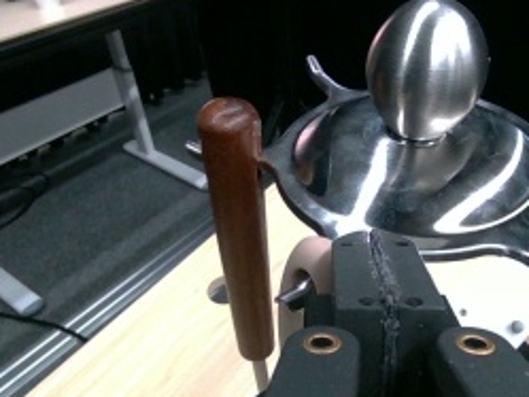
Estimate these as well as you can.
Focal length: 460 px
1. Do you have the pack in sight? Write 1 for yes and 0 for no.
0
